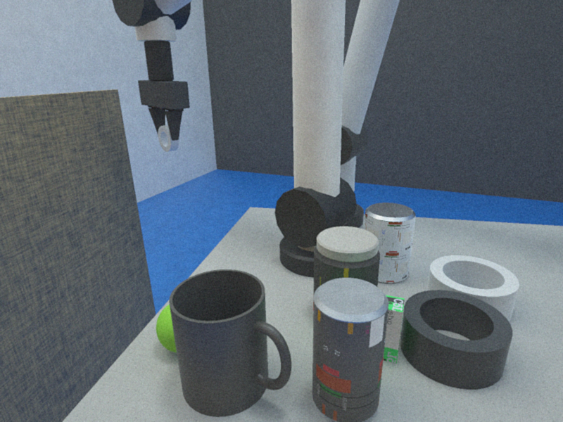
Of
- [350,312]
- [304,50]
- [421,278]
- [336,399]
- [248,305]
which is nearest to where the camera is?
[350,312]

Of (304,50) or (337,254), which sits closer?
(337,254)

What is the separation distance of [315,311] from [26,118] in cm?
63.6

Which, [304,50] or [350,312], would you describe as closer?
[350,312]

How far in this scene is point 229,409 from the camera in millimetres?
349

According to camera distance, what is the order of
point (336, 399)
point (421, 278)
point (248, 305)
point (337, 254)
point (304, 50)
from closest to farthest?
1. point (336, 399)
2. point (248, 305)
3. point (337, 254)
4. point (304, 50)
5. point (421, 278)

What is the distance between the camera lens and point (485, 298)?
0.448m

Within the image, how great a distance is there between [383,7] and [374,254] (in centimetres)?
42.1

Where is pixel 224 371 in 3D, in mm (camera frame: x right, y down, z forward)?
(-52, 146, 332)

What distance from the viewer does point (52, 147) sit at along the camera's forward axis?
706mm

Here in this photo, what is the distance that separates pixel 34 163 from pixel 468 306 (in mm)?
744

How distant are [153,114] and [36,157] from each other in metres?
0.233

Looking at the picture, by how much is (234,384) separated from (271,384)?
3.5 centimetres

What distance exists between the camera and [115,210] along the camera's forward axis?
90.0cm

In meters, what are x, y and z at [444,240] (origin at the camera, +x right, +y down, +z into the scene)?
(0.314, 0.058, 0.703)

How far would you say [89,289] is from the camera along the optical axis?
2.719 feet

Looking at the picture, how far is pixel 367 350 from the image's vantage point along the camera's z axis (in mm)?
308

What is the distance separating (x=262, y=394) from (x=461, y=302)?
10.15 inches

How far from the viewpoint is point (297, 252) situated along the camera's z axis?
0.592 meters

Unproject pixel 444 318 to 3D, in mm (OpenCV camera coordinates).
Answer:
(203, 134, 455)

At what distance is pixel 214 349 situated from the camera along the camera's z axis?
0.322 m

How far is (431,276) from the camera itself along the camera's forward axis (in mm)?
501

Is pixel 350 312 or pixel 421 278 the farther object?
pixel 421 278
